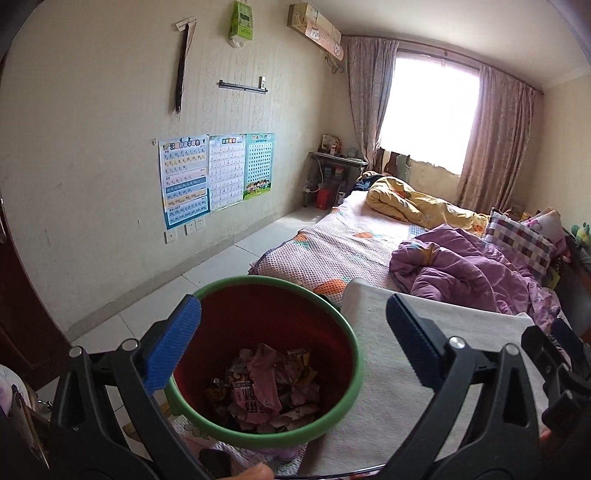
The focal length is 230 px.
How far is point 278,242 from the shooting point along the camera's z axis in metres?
2.167

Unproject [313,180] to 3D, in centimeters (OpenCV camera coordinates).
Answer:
(25.7, -68.6, 298.1)

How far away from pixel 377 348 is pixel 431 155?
2.833 metres

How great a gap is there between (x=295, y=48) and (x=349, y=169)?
167.7 centimetres

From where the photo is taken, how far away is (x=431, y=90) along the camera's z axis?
2029 millimetres

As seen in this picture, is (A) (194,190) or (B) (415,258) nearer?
(B) (415,258)

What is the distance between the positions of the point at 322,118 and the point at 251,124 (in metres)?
1.393

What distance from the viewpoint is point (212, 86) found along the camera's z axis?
1.233 m

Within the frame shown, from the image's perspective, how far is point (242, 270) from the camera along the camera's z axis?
171.3 cm

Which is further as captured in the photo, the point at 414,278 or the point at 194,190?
the point at 194,190

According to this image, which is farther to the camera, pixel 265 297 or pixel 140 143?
pixel 140 143

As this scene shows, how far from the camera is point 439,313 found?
0.367 meters

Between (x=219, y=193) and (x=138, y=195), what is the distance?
2.270 feet

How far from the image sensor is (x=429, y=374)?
0.060 m

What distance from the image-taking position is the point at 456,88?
1.826 m

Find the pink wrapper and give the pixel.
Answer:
(258, 388)

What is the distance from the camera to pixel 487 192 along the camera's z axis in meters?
2.032

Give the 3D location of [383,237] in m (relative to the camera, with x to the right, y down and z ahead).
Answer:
(0.581, 0.040, 1.407)

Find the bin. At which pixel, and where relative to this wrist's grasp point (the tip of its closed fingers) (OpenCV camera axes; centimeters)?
(343, 402), offset (4.8, 13.3, 4.2)
